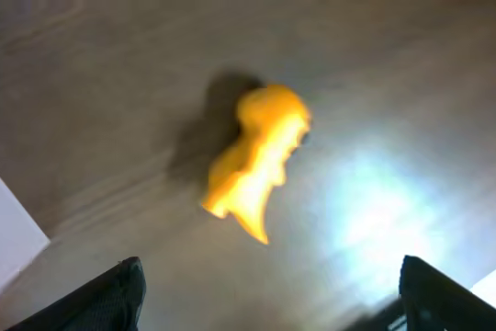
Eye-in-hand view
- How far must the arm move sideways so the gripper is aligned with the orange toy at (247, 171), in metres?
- left: 0.017 metres
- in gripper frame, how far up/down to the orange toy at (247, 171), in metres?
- down: 0.052 metres
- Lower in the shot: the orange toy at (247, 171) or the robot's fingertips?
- the robot's fingertips
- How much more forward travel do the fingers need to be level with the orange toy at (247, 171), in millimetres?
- about 183 millimetres
